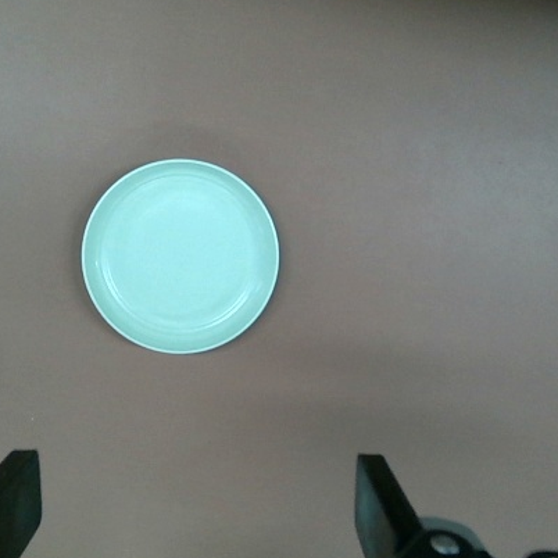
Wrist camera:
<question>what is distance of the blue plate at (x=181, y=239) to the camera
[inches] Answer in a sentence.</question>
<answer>The estimated depth of the blue plate at (x=181, y=239) from the camera is 22.1 in.</answer>
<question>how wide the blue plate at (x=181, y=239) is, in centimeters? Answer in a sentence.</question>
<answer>From the image, the width of the blue plate at (x=181, y=239) is estimated at 19.8 cm.</answer>
